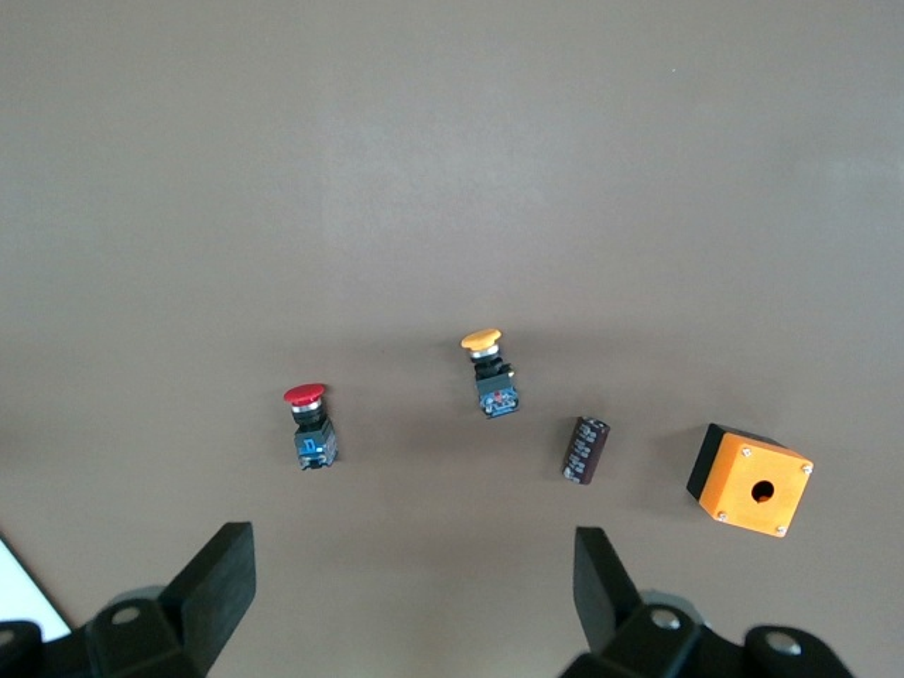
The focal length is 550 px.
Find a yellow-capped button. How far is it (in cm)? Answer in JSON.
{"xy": [482, 339], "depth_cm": 51.2}
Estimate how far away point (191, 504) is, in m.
0.573
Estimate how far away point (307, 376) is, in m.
0.549
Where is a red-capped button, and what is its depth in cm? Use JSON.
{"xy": [305, 394], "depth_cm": 52.3}
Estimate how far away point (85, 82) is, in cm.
50.1
